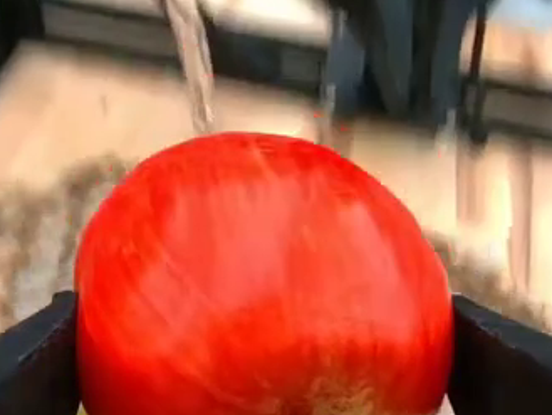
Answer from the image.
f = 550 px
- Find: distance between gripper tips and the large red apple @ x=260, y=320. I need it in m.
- 0.031 meters
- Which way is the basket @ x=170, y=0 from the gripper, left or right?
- Left
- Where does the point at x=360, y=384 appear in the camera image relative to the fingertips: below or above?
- Below
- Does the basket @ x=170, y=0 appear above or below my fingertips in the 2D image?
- Above
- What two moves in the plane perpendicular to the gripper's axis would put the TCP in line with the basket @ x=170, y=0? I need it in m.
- Left by 0.028 meters, up by 0.062 meters
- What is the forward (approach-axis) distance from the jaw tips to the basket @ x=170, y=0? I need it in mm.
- 110 millimeters
